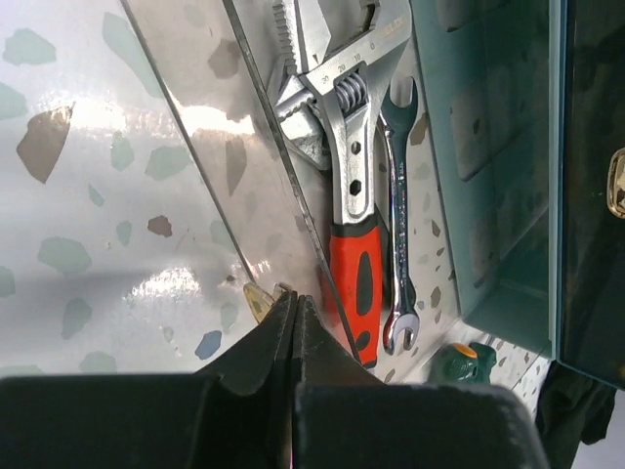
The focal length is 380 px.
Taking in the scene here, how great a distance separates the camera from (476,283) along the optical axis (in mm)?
352

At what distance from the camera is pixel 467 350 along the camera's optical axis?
0.334 metres

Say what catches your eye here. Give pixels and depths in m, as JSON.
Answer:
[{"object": "red-handled wrench", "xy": [356, 277], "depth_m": 0.214}, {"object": "small brass knob", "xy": [258, 300], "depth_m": 0.201}]

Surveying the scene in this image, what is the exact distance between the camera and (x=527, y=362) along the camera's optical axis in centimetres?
50.5

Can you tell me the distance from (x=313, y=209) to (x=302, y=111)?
2.23 inches

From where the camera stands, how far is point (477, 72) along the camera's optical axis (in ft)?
0.926

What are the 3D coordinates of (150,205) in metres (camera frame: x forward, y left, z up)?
(0.159, 0.070, 0.013)

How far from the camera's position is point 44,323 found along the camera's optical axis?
14.3cm

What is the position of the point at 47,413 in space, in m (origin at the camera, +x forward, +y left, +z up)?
(0.031, 0.022, -0.015)

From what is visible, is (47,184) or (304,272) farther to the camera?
(304,272)

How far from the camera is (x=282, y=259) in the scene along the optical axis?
208mm

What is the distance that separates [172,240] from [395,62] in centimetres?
13.9

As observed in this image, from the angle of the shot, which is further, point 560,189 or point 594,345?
point 594,345

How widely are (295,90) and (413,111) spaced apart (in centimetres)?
9.4

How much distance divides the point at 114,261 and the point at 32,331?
37mm

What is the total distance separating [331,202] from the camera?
0.221 metres

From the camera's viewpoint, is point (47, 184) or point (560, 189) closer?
point (47, 184)

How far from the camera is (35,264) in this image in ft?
0.450
